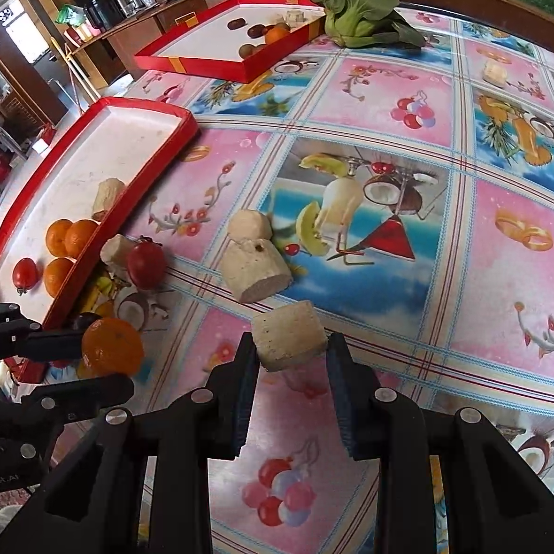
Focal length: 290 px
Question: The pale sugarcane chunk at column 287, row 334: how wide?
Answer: Maybe 2.7 cm.

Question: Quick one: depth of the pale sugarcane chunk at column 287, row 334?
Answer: About 11.2 cm.

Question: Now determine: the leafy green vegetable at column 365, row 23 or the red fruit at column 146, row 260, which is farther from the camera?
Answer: The leafy green vegetable is more distant.

